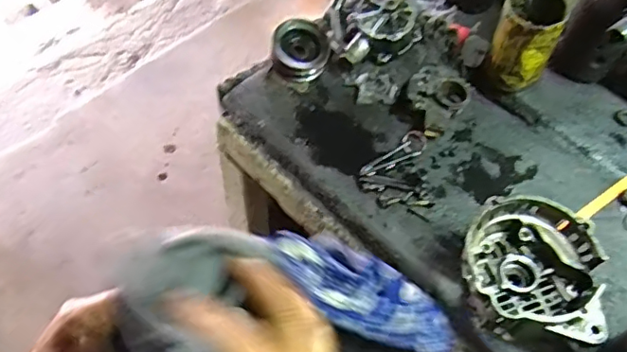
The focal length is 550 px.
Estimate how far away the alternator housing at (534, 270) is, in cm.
58.4
